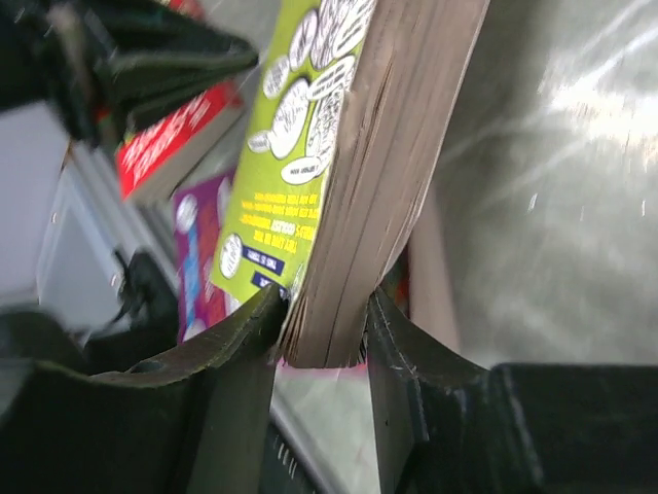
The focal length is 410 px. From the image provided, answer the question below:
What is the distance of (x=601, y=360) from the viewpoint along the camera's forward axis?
16.8 cm

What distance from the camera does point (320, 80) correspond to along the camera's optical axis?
15.6 centimetres

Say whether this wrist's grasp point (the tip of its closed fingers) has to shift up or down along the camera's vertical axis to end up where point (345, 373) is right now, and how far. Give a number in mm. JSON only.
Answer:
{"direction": "down", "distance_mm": 61}

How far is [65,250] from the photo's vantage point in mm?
494

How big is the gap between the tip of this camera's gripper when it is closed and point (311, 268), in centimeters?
2.8

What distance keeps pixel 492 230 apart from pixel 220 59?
16.2 cm

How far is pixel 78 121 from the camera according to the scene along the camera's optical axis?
7.51 inches

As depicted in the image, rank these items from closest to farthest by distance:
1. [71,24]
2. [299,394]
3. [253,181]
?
1. [71,24]
2. [253,181]
3. [299,394]

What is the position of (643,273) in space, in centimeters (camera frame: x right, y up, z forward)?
(12.1, -1.1, 15.8)

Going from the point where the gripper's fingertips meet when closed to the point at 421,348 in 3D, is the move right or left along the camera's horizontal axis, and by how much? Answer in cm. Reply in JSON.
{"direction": "right", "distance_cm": 2.3}

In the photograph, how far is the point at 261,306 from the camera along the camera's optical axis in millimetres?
118

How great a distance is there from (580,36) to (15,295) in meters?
0.70

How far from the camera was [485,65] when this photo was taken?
7.43 inches

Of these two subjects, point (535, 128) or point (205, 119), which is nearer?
point (535, 128)

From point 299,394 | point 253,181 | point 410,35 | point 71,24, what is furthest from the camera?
point 299,394

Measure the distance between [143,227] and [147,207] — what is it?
0.02 metres

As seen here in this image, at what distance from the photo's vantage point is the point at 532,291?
0.599ft

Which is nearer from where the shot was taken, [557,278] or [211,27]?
[557,278]

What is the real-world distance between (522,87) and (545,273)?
84 millimetres

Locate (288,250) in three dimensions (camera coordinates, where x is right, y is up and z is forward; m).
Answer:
(-0.019, -0.002, 0.156)

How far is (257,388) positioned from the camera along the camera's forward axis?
10.5cm

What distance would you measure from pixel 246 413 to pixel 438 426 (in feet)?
0.19

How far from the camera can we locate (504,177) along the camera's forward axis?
0.613 feet

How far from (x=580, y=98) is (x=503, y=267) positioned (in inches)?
3.10

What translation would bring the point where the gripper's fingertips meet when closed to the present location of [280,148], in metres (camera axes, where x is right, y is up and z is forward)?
(-0.020, 0.061, 0.031)

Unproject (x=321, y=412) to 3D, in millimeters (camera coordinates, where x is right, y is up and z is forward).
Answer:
(-10, -110, 264)

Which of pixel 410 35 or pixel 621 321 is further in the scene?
pixel 621 321
